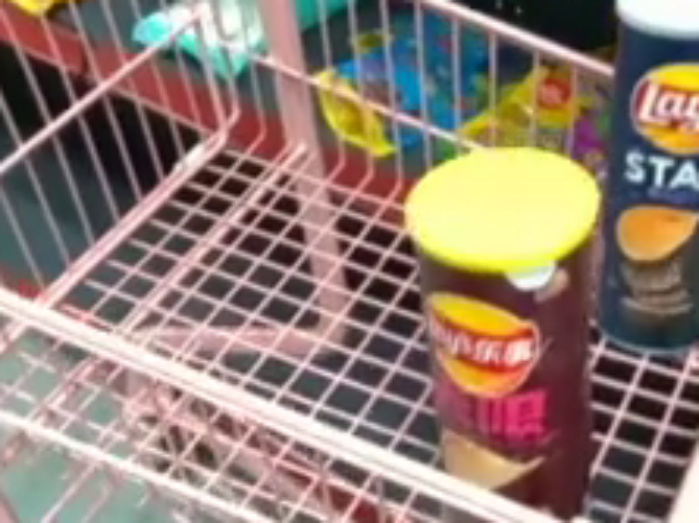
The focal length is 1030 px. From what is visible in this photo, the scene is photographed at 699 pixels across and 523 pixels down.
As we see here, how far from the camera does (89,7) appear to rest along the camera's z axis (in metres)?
1.081

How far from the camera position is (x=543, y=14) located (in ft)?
3.462

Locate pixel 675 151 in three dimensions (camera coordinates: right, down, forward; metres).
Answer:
(0.158, -0.053, 0.527)

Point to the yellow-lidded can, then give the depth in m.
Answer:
(509, 349), 0.392 m

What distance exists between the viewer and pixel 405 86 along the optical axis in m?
0.960

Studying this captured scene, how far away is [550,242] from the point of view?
1.228 feet

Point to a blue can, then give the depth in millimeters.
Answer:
(684, 117), 514 millimeters

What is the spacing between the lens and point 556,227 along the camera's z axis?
0.379 m

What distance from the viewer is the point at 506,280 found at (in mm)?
373

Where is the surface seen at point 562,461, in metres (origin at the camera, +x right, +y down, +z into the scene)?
(0.087, 0.085, 0.439)

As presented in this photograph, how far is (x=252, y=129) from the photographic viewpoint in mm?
944

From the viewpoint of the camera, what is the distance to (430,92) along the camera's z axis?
0.959 metres
